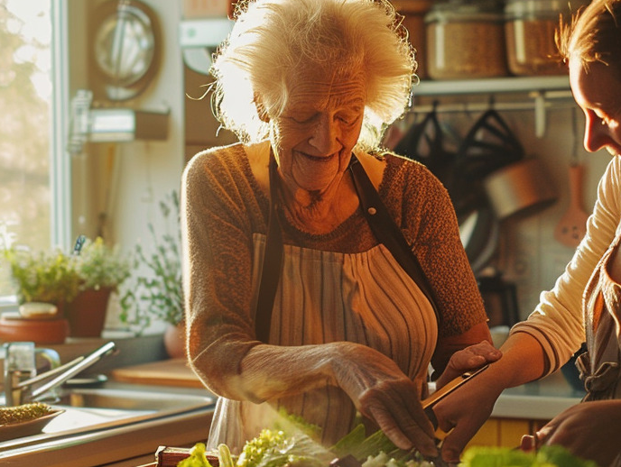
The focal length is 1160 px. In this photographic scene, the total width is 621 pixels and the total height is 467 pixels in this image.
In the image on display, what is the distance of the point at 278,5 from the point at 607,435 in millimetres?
865

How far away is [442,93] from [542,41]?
1.03 feet

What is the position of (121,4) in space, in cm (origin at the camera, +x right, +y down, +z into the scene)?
(-57, -70, 359)

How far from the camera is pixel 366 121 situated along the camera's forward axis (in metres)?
2.01

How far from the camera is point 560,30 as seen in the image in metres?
1.82

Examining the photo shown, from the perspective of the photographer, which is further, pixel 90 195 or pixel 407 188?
pixel 90 195

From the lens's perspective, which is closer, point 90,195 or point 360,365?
point 360,365

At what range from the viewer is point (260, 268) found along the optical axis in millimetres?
1899

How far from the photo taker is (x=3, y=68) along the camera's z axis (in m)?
3.44

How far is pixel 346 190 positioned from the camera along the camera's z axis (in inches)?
78.7

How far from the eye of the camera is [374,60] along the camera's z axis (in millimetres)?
1892

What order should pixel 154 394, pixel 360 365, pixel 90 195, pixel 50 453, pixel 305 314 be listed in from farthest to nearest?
pixel 90 195
pixel 154 394
pixel 50 453
pixel 305 314
pixel 360 365

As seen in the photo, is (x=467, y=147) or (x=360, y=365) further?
(x=467, y=147)

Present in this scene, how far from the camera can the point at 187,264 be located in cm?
188

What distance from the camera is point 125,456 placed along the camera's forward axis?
259 centimetres

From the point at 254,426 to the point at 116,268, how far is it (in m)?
1.56

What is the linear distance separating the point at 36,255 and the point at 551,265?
150 centimetres

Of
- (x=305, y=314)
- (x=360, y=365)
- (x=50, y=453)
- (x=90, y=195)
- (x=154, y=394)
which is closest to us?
(x=360, y=365)

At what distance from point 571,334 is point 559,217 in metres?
1.53

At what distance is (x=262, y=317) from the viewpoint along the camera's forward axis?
6.19 ft

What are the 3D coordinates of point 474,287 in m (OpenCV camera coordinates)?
(0.29, 0.09, 2.05)

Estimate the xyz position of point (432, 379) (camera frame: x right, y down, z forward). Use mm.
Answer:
(221, 263, 2091)

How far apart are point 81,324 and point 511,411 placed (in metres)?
1.26
